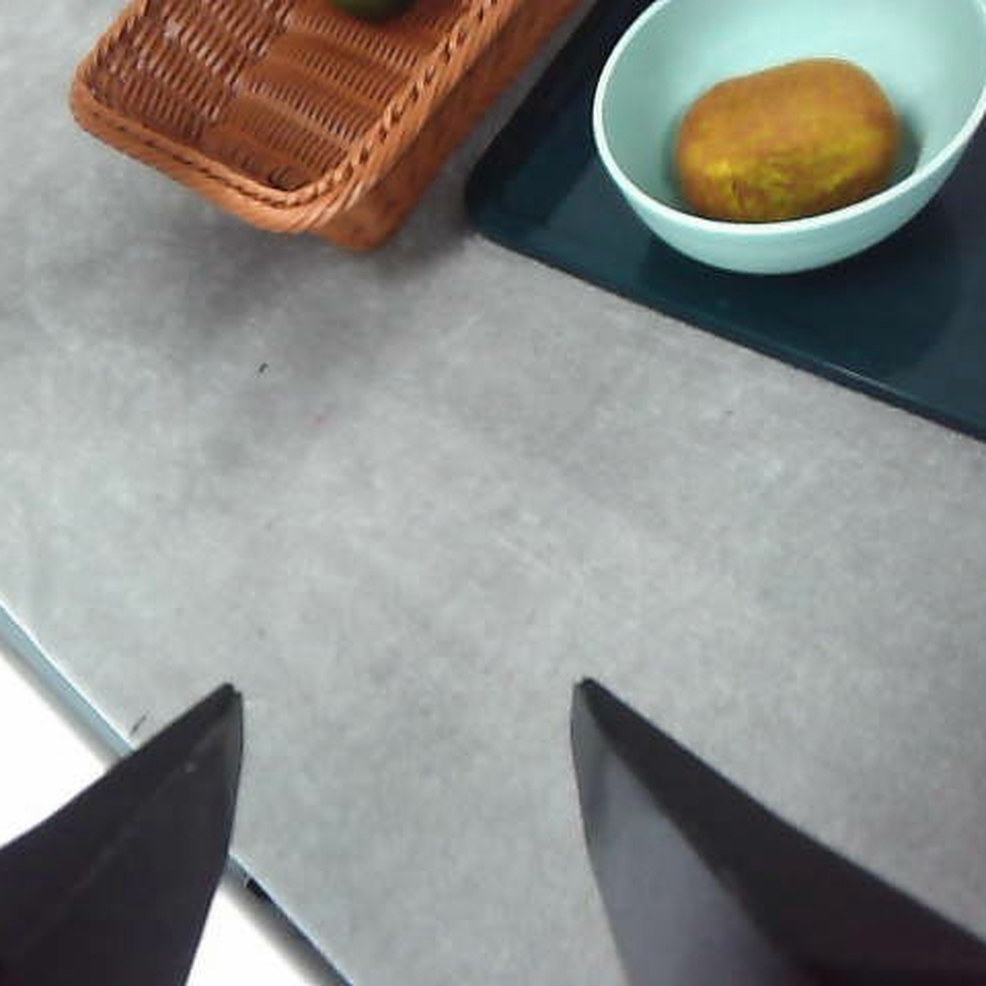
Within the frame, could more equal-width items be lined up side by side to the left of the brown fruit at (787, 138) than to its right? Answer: Yes
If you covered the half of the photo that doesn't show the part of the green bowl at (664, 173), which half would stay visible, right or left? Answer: Right
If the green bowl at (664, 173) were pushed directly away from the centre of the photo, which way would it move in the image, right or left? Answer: Right
